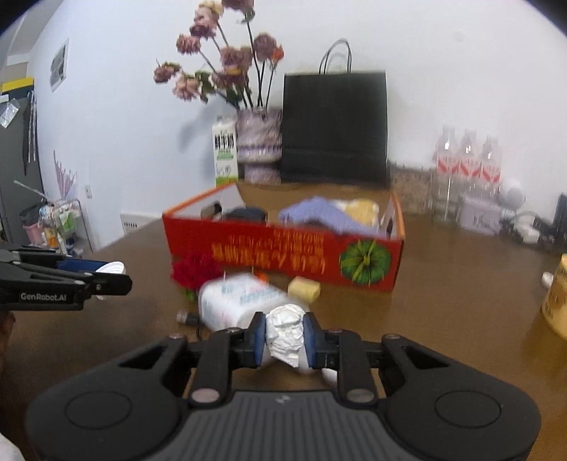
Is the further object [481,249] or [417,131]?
[417,131]

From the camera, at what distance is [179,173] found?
93.1cm

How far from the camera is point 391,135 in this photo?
0.59 meters

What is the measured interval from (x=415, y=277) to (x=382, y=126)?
355 millimetres

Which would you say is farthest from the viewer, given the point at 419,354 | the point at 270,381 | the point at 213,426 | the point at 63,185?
the point at 63,185

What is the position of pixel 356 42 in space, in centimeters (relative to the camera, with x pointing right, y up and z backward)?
(19.0, 56.0, -50.4)

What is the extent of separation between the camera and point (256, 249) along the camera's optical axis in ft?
1.07

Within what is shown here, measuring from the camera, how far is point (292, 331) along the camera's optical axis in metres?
0.13

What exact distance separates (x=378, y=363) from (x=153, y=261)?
0.38 m

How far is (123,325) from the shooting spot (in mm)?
248

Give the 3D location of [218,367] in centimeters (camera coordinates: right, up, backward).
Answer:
(-1.9, -3.2, -7.0)

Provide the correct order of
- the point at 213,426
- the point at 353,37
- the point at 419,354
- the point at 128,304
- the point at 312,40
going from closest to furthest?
the point at 213,426, the point at 419,354, the point at 128,304, the point at 353,37, the point at 312,40

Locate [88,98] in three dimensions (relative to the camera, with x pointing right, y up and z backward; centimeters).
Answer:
(-112.0, 89.8, -98.4)

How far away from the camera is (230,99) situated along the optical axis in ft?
1.95

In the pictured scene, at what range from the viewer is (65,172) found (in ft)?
4.46

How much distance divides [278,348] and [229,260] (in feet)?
0.77

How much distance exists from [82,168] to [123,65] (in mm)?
760

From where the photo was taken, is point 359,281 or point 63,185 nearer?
point 359,281

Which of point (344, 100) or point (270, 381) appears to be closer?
point (270, 381)

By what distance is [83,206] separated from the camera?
1.38m

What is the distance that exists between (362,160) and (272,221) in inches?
9.91

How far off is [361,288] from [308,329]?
0.670 feet

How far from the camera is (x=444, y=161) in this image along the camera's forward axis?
512 mm
